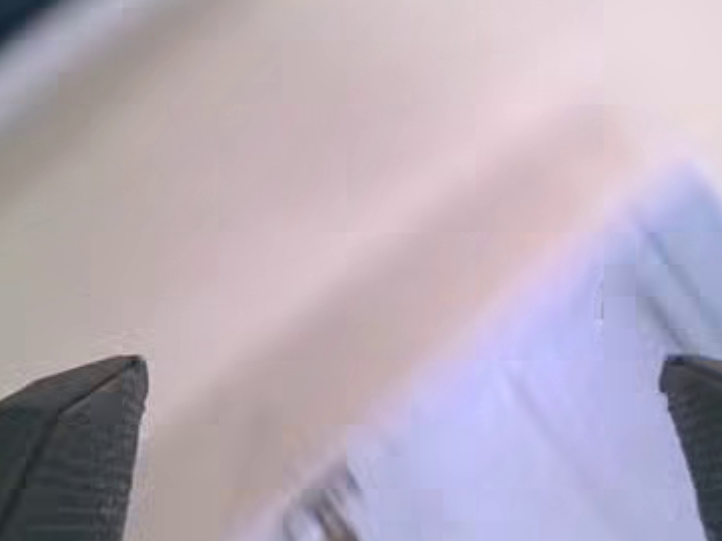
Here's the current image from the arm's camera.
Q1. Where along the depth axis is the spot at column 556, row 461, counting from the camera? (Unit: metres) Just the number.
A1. 0.176

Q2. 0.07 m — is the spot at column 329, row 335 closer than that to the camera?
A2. No.

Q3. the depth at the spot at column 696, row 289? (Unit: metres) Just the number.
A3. 0.191

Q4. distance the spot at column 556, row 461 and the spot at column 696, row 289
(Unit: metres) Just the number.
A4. 0.055

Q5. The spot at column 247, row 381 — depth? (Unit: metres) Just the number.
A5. 0.162

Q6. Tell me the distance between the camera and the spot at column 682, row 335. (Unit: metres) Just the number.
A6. 0.188

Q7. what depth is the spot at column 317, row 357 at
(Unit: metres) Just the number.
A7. 0.168

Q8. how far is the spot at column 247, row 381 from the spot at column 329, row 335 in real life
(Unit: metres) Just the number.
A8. 0.020

